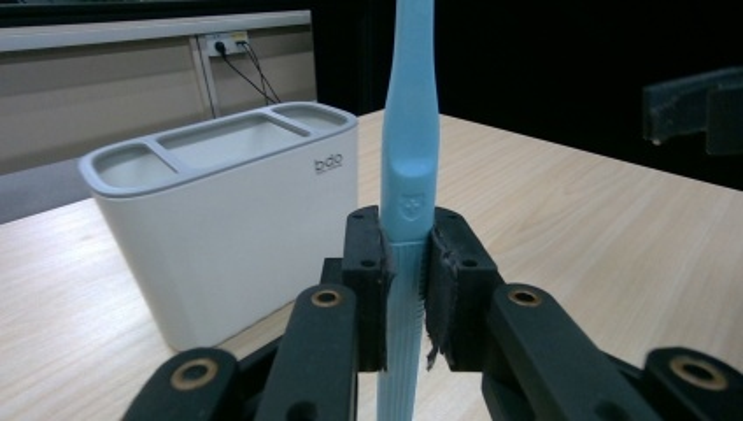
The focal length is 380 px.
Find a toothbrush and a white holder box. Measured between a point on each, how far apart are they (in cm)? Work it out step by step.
Toothbrush: at (410, 109), depth ≈ 6.8 cm
White holder box: at (225, 193), depth ≈ 18.8 cm
Gap in the image plane ≈ 8.0 cm
Depth gap = 18.8 - 6.8 = 12.0 cm
Straight-line distance = sqrt(gap in the image plane^2 + depth gap^2) = sqrt(8.0^2 + 12.0^2) = 14.4 cm
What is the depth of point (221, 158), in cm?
25.1
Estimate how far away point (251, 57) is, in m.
1.517
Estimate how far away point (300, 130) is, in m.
0.232
